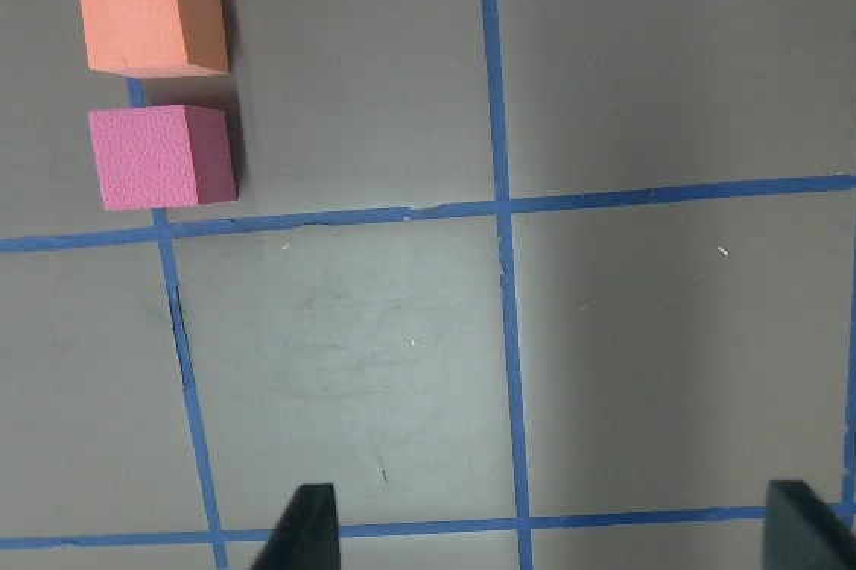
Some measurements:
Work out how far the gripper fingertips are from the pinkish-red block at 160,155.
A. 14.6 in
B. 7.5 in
A.
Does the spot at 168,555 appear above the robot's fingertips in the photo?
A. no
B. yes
A.
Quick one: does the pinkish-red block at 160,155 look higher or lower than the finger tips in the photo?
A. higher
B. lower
A.
